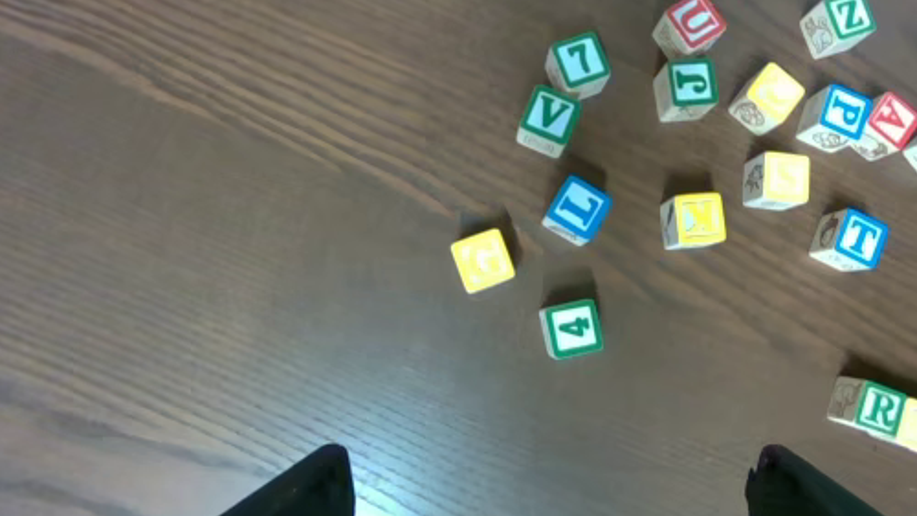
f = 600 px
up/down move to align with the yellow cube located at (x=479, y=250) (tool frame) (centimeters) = down by 7.1
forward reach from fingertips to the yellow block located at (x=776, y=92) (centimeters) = 31.8
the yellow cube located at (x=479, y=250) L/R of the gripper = left
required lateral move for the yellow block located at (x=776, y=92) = right
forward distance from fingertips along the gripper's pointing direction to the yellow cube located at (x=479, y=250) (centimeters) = 24.6
